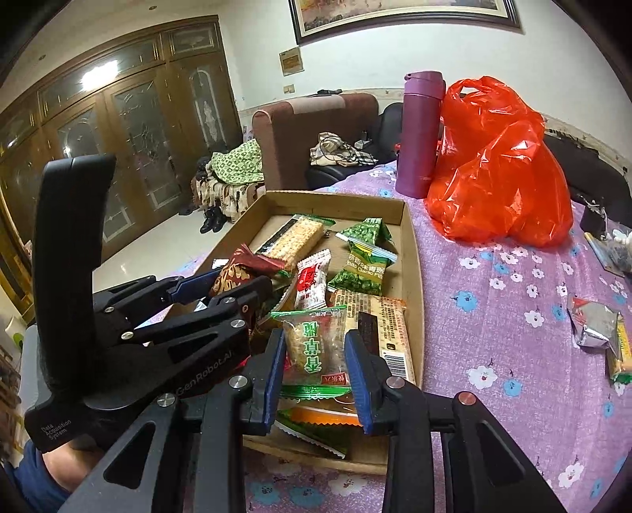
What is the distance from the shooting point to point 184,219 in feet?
8.057

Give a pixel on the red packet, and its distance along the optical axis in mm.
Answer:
[233,268], 172 mm

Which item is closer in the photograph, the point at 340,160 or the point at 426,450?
the point at 426,450

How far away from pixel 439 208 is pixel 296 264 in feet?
0.682

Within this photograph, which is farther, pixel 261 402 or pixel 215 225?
pixel 215 225

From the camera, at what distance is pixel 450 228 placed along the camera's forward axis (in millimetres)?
273

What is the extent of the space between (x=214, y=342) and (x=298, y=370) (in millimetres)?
47

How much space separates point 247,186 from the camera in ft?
5.320

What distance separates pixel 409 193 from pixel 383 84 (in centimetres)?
169.1

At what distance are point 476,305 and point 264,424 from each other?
0.733ft

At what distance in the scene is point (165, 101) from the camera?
6.235 ft

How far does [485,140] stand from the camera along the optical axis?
0.239 m

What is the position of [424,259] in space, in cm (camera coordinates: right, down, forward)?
(13.0, -1.5, 25.9)

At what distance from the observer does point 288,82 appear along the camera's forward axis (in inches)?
75.70

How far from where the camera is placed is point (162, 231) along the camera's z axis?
7.733 feet

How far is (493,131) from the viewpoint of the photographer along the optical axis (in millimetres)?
218

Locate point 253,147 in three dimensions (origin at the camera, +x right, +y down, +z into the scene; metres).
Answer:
(-0.459, -0.984, 1.695)

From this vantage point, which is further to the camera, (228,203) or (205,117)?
(205,117)

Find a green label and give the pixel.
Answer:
(314, 347)
